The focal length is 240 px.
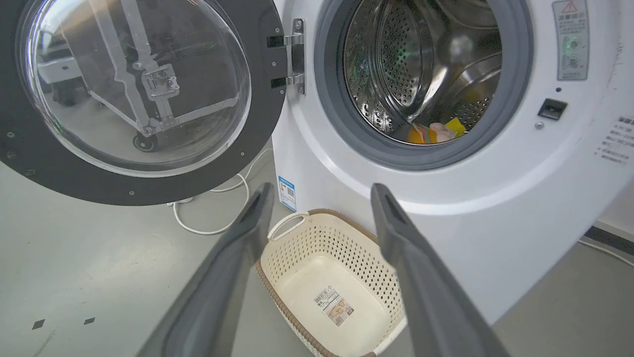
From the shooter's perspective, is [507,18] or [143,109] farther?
[143,109]

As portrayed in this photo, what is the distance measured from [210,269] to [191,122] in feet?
1.196

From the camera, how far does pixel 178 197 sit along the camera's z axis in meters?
0.478

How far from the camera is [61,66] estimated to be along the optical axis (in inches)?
10.91

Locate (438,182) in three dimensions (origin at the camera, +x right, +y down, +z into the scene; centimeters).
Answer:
(21.0, 1.0, 41.2)

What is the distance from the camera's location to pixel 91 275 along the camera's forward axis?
62.5 cm

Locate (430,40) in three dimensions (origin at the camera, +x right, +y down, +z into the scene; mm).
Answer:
(314, -372, 648)

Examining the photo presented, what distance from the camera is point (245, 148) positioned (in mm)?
505

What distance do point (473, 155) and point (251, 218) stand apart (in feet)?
1.238

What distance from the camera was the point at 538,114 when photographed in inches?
11.12

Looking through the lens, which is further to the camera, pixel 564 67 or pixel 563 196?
pixel 563 196

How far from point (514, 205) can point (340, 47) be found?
402 millimetres

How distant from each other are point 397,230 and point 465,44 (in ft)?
2.374

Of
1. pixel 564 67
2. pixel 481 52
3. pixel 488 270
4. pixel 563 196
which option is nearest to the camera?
pixel 564 67

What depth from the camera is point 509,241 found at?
1.164 ft

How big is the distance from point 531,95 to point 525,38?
6.6cm

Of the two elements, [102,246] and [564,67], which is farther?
[102,246]

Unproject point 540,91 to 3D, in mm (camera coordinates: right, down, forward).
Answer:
(264, -100, 273)

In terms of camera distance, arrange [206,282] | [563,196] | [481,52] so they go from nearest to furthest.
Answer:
[206,282] < [563,196] < [481,52]

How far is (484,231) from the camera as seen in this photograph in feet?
1.231

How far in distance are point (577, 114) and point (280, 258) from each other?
561mm

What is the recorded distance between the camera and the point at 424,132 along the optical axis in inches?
23.92

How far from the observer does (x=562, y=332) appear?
1.657 ft
